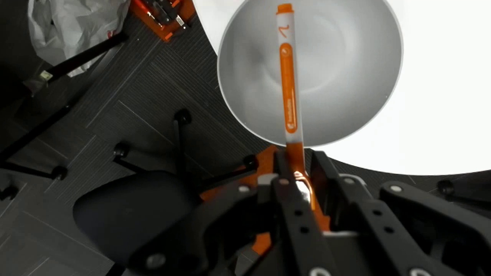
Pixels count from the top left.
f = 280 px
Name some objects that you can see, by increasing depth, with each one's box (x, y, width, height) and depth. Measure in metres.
1. gray bowl: [217, 0, 185, 147], 0.307 m
2. white plastic bag: [28, 0, 102, 77], 0.841 m
3. black office chair: [73, 110, 186, 166], 0.959 m

